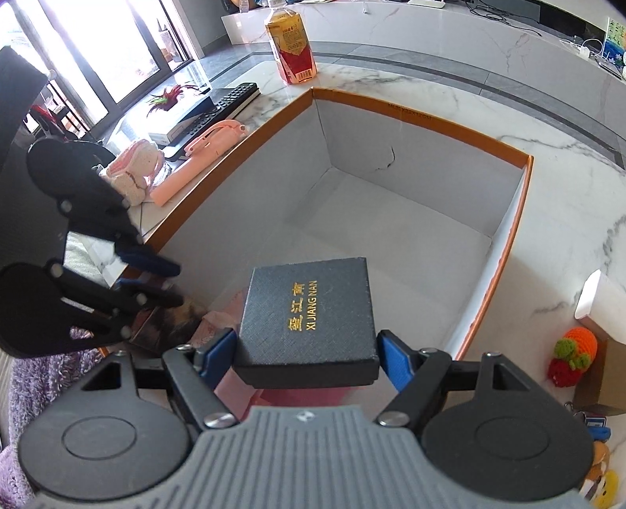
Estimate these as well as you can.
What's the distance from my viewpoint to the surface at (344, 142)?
11.5 inches

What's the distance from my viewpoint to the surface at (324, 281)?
5.8 inches

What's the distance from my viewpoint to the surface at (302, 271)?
6.1 inches

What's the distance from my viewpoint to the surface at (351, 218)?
11.9 inches

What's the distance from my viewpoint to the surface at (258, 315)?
5.4 inches

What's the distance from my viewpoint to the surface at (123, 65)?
64.7 inches

